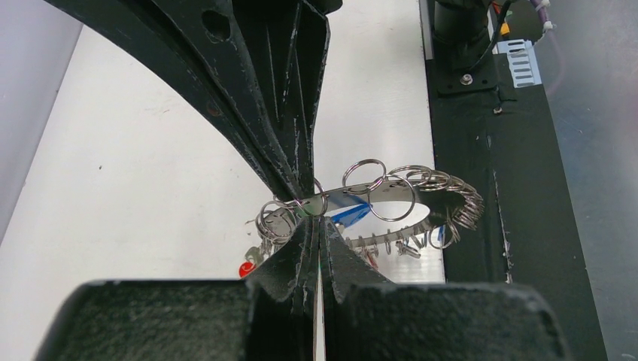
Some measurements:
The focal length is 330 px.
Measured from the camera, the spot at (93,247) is four hundred eighty-four millimetres away.
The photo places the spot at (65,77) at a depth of six hundred fifty-nine millimetres.
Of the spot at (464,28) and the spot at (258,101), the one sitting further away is the spot at (464,28).
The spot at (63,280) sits four hundred eighty-one millimetres from the camera.
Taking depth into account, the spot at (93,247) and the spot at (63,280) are sixty-five millimetres apart.
